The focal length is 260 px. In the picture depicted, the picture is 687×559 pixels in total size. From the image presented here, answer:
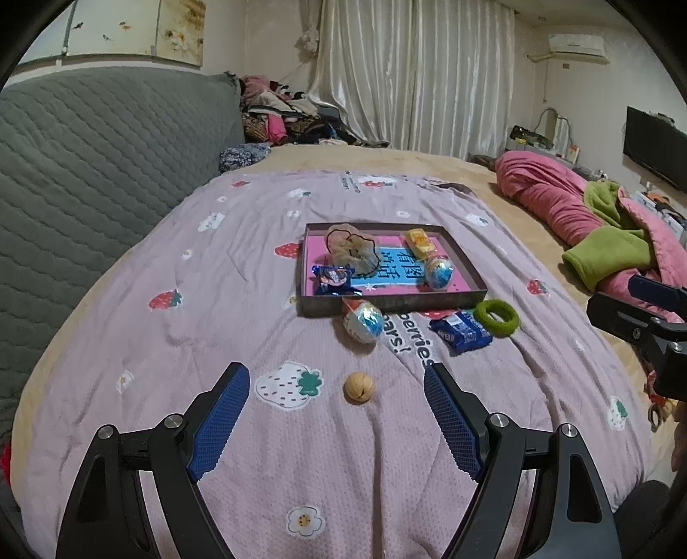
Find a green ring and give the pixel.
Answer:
(498, 316)

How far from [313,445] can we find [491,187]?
4.143 ft

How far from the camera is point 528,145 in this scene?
2.04 m

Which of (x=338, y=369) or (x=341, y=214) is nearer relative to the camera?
(x=338, y=369)

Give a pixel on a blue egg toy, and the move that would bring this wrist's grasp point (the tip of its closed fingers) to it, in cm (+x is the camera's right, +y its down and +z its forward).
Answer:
[438, 273], offset (15.8, -6.8, 26.9)

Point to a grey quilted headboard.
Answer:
(86, 151)

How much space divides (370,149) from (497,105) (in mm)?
2193

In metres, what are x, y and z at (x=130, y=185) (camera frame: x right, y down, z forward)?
(-0.592, -0.310, 0.531)

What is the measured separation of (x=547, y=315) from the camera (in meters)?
0.37

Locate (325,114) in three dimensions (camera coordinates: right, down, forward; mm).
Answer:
(-127, -1681, 2073)

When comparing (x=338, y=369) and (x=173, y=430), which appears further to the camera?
(x=338, y=369)

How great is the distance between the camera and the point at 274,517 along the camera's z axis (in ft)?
0.55

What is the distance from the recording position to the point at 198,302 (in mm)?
375

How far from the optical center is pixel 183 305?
0.37 m

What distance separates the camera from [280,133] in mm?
1532

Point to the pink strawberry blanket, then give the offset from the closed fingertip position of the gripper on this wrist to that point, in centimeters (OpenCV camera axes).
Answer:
(172, 344), offset (-22.9, 3.4, 17.8)

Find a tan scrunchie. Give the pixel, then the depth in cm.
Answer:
(354, 247), 46.9 cm

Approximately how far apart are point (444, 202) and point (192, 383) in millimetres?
787

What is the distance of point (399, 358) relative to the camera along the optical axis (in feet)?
1.07

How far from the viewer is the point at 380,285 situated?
439 millimetres

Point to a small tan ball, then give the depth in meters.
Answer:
(359, 387), 0.269 meters

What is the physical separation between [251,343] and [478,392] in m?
0.29

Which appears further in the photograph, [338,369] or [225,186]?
[225,186]
